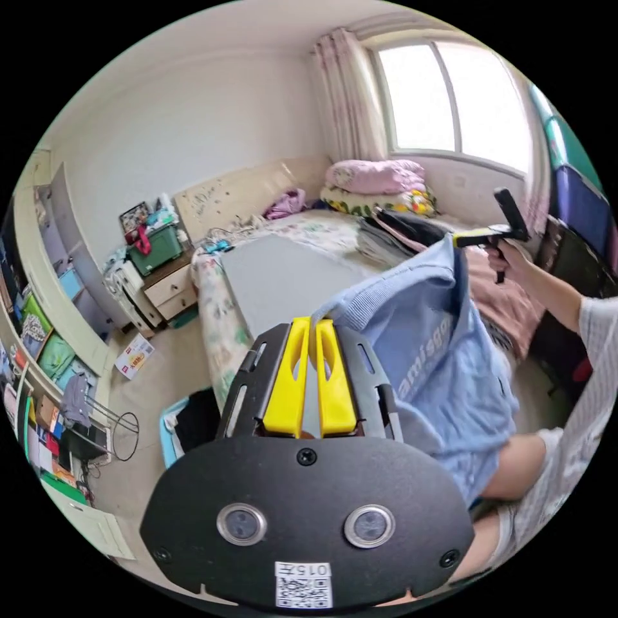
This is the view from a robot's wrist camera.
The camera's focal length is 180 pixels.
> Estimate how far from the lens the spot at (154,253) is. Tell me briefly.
The depth is 122.1 centimetres.
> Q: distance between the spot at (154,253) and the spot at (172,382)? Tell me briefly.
About 115.5 centimetres.
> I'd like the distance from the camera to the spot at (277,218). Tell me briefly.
Approximately 170.5 centimetres.
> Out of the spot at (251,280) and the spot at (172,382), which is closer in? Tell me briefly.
Closer: the spot at (251,280)
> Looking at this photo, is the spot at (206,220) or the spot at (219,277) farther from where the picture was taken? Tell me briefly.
The spot at (206,220) lies farther out.
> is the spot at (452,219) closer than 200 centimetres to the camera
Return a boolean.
true
